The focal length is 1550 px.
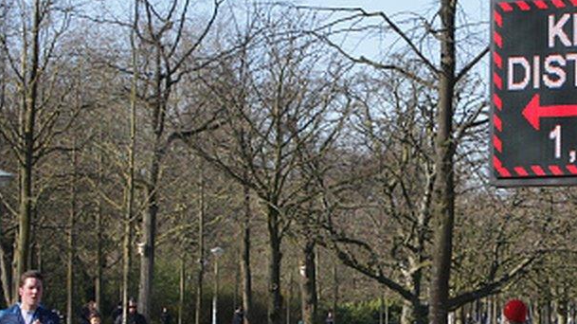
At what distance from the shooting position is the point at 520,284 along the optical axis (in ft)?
108

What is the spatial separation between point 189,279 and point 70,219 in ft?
93.1

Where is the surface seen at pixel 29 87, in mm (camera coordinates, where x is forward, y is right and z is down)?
(29373, -4857, -1398)

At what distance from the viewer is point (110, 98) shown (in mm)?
28982

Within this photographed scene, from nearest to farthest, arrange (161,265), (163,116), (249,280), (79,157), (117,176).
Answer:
(163,116), (117,176), (79,157), (249,280), (161,265)

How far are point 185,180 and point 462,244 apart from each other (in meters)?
14.5

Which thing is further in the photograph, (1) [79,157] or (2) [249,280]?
(2) [249,280]

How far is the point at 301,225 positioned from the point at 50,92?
8.88 m

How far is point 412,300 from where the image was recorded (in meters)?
21.3

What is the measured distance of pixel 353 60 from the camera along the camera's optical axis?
17265mm

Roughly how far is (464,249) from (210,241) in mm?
38136

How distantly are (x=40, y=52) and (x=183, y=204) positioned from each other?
11.8m

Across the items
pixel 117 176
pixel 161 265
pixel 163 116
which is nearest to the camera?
pixel 163 116

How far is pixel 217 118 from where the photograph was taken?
88.8 feet

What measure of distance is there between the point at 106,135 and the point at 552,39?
18.3m

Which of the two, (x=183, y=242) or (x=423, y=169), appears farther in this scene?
(x=183, y=242)

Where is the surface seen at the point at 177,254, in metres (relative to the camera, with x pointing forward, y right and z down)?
(67.19, -4.78, 3.99)

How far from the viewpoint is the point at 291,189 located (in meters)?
28.5

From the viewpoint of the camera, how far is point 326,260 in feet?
255

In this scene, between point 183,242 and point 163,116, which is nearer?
point 163,116

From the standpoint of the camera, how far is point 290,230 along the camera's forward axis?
26380mm

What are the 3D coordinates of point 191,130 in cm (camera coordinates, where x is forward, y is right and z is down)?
(2665, -165, -54)

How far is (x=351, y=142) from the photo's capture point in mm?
30038
